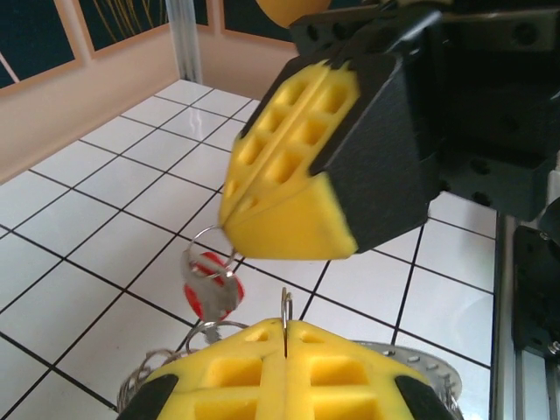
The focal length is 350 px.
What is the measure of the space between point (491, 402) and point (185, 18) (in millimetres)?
864

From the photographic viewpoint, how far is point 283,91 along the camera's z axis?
120 millimetres

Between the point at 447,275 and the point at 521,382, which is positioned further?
the point at 447,275

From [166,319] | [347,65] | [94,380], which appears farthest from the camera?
[166,319]

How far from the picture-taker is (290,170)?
108mm

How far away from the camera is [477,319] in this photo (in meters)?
0.40

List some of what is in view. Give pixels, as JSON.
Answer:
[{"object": "key", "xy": [213, 291]}, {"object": "keyring", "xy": [286, 306]}]

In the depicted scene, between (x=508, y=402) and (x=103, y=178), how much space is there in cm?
59.4

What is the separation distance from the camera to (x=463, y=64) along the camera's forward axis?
105 mm

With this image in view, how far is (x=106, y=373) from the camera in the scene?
0.34 metres

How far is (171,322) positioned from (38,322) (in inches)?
5.69

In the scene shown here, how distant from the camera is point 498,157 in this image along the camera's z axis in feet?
0.35

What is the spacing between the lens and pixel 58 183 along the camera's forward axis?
0.54 m

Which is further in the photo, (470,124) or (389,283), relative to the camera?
(389,283)

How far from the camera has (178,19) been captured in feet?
2.52

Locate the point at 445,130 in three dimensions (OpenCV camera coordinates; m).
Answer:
(0.057, -0.028, 0.118)

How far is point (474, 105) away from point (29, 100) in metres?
0.67

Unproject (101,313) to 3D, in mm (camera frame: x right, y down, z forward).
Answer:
(-197, 114, 383)
